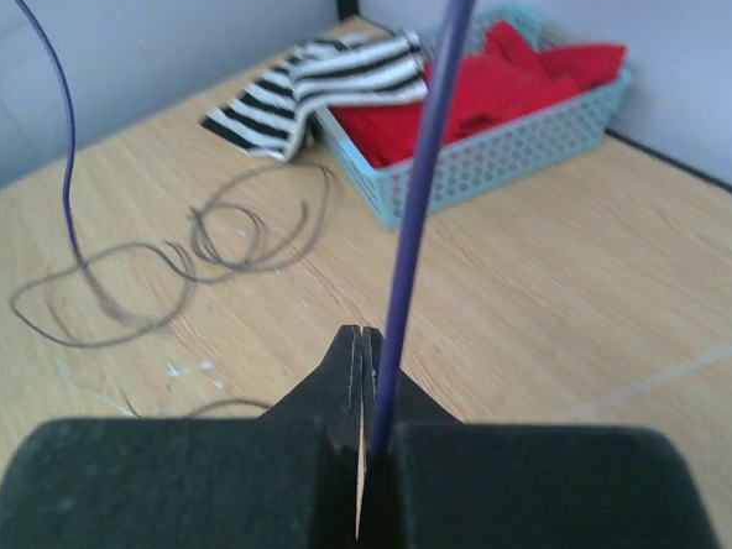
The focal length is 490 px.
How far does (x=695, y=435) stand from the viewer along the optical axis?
0.34 metres

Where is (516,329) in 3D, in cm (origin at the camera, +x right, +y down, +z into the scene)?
(12.7, 4.7, 40.8)

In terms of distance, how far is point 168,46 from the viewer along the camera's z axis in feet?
2.26

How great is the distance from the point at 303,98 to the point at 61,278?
0.31 metres

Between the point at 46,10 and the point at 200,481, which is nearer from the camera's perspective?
the point at 200,481

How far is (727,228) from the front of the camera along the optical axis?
44.9 centimetres

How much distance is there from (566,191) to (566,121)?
0.07 m

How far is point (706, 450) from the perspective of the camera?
33.1 cm

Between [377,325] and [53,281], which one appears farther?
[53,281]

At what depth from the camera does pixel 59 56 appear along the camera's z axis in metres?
0.61

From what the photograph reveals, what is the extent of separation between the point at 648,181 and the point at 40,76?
0.73 m

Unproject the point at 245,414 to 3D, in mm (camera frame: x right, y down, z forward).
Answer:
(-96, 111, 385)

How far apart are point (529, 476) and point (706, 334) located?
44.5 cm

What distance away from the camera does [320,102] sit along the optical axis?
495 mm

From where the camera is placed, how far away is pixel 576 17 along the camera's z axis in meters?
0.54

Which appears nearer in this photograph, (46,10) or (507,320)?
(507,320)

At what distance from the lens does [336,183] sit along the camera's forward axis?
0.55 meters

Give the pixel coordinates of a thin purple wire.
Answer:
(432, 153)
